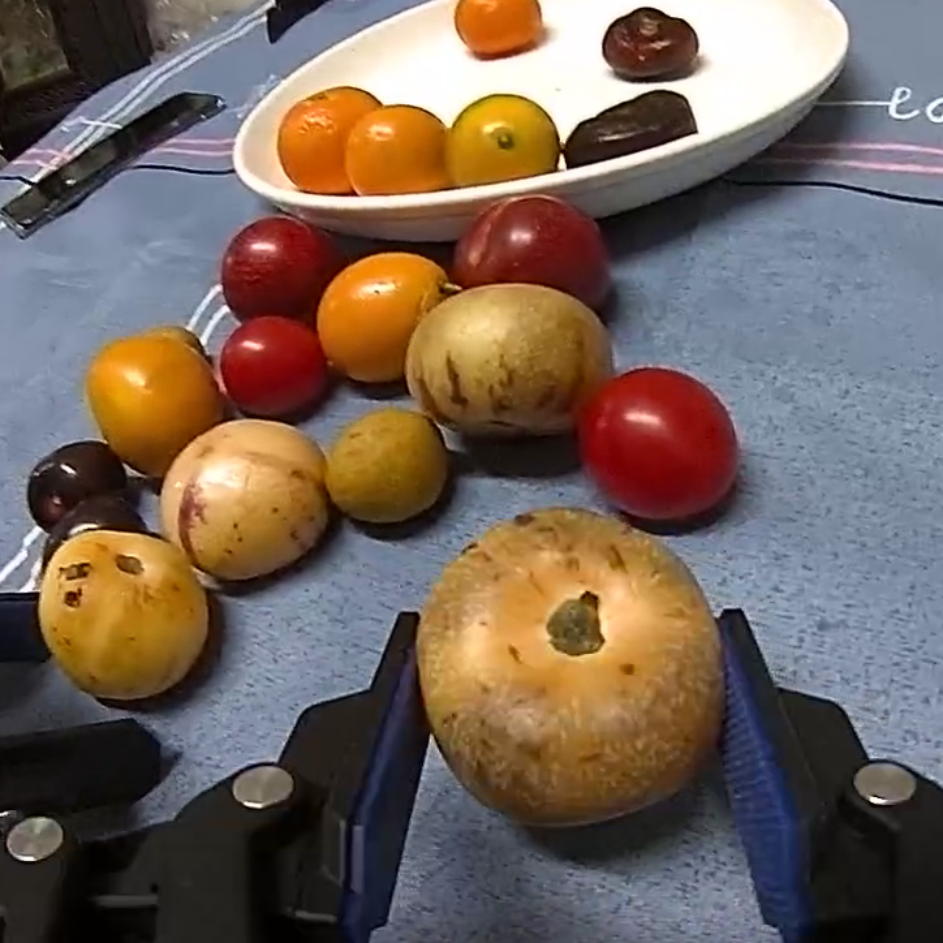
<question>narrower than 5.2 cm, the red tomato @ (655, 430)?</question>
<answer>Yes.</answer>
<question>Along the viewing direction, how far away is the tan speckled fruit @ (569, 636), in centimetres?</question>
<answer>Approx. 9.9 cm.</answer>
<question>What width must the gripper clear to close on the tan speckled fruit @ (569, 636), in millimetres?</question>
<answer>Approx. 40 mm.</answer>
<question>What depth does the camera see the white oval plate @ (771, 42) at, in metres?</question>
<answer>Approx. 0.308 m.</answer>
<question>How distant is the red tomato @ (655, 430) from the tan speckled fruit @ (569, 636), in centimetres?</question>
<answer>Approx. 6.2 cm.</answer>
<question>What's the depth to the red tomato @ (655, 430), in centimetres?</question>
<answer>Approx. 15.4 cm.</answer>
